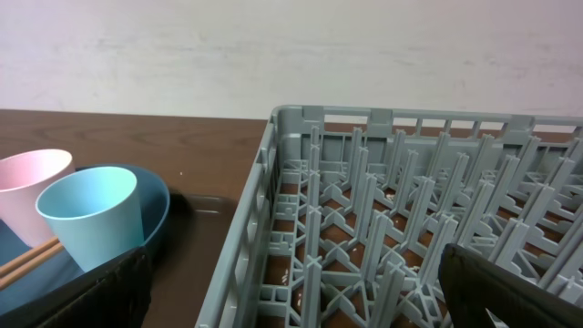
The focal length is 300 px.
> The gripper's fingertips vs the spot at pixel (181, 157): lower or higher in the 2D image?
The gripper's fingertips are lower in the 2D image.
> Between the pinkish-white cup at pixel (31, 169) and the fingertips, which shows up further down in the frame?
In the frame, the fingertips appear further down.
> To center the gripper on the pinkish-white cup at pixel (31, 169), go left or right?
Hmm, left.
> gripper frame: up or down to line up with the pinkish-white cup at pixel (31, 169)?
Move the gripper down.
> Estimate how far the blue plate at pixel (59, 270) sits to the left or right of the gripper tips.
That's 0.225 m to the left.
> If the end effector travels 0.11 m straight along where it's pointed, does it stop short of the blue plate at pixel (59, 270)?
Yes.
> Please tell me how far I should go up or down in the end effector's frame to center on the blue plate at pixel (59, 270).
Go 0.143 m down.
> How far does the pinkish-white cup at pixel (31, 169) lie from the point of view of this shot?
That's 0.312 m.
